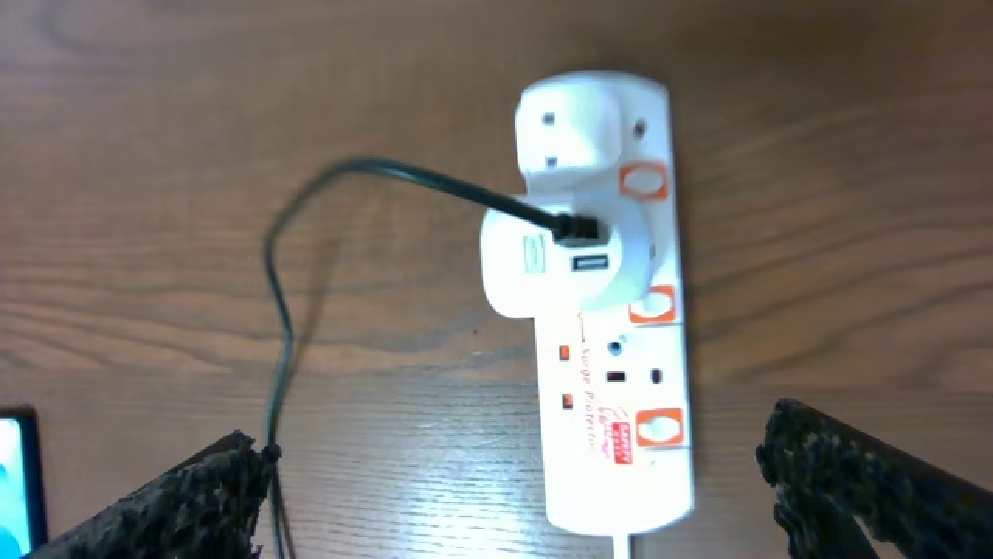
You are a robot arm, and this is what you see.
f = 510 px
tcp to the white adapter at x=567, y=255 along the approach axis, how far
~11.1 centimetres
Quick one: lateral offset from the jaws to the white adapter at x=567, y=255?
2.9 centimetres right
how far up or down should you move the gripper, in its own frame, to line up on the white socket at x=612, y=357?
5.5 centimetres down
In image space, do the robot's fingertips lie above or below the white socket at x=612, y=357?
below
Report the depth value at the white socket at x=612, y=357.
~22.5 centimetres
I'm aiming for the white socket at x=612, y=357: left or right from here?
right
